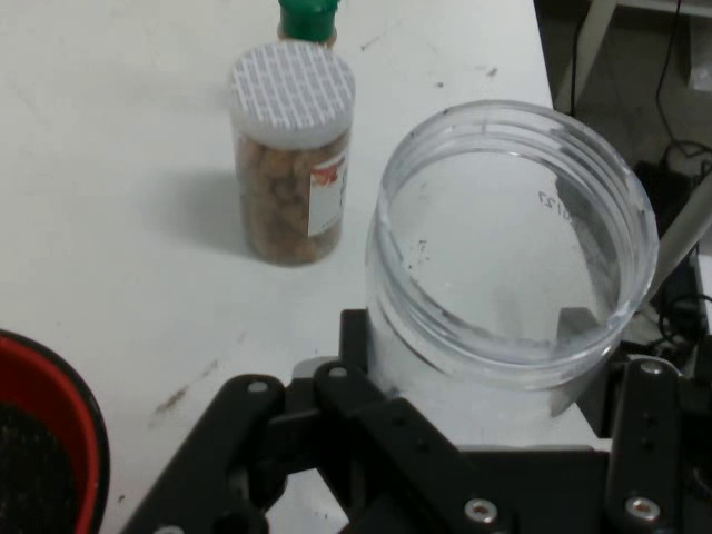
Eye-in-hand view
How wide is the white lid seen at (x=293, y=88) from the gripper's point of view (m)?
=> 0.060 meters
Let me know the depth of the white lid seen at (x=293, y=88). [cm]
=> 33.5 centimeters
